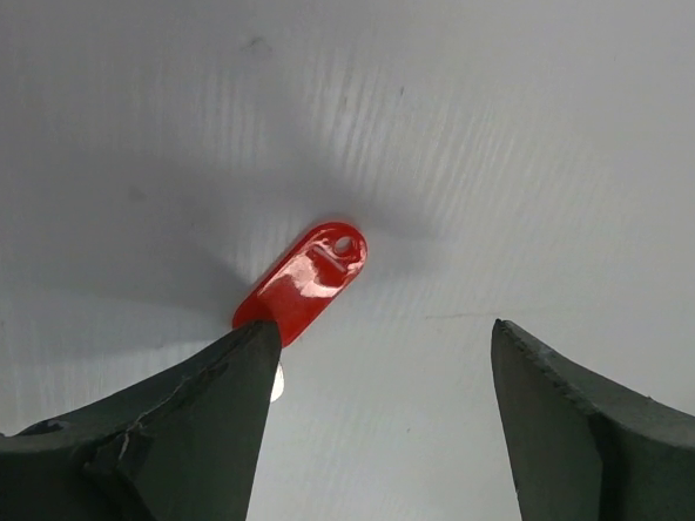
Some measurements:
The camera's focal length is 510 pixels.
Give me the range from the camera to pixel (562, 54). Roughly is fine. It's roughly 0.16 metres from the lens.
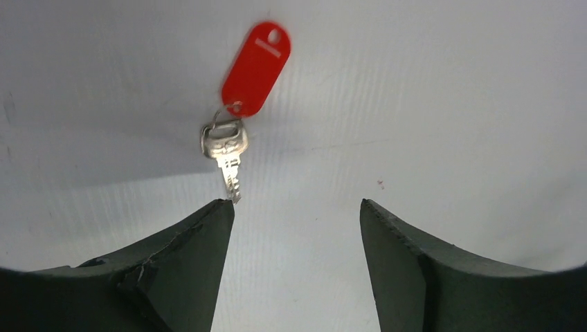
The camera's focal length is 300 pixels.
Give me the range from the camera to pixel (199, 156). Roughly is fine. It's roughly 0.16 metres from the lens.
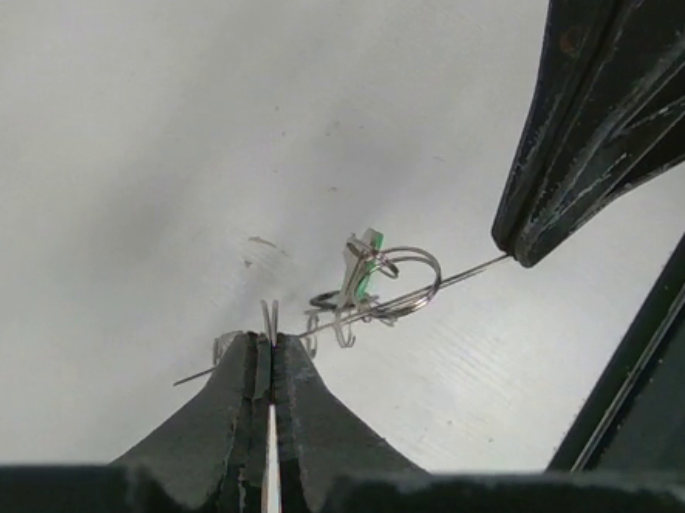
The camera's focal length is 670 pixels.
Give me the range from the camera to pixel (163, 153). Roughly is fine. It's roughly 0.41 metres from the lens.
